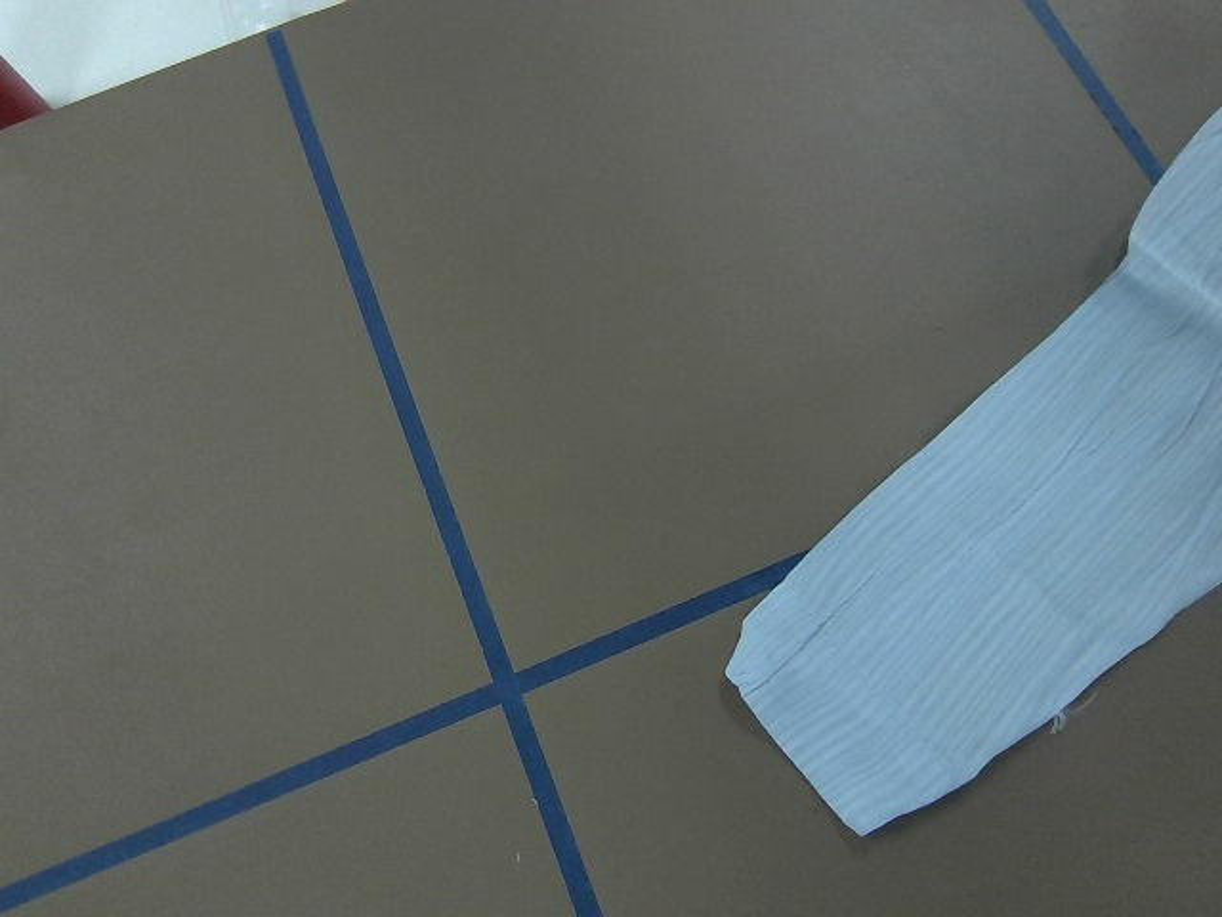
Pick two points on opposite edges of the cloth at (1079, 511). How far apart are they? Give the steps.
True size ≈ 12.6 cm
Edge pixels: (968, 407), (1182, 606)
Size in pixels = √((1182 − 968)² + (606 − 407)²) = 292 px
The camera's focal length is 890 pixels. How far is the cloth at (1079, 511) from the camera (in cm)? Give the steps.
Distance from the camera = focal length × true size / size in pixels = 890 × 12.6 / 292 = 38.4 cm
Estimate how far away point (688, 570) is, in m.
0.408
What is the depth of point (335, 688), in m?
0.400
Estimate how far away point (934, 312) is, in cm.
43.8
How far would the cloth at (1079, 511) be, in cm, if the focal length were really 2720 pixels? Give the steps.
Distance from the camera = focal length × true size / size in pixels = 2720 × 12.6 / 292 = 117.4 cm
